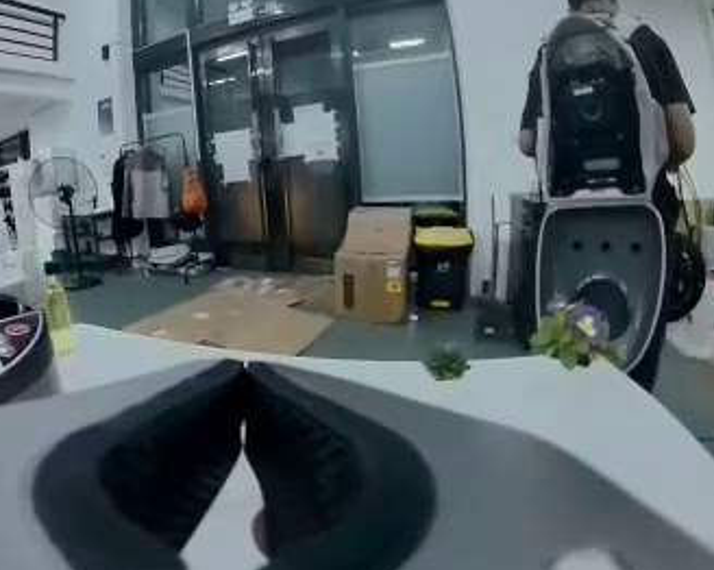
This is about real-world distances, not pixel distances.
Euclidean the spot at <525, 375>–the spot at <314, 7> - 3.16 meters
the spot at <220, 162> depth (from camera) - 3.05 meters
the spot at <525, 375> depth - 0.53 meters
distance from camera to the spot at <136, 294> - 2.64 meters
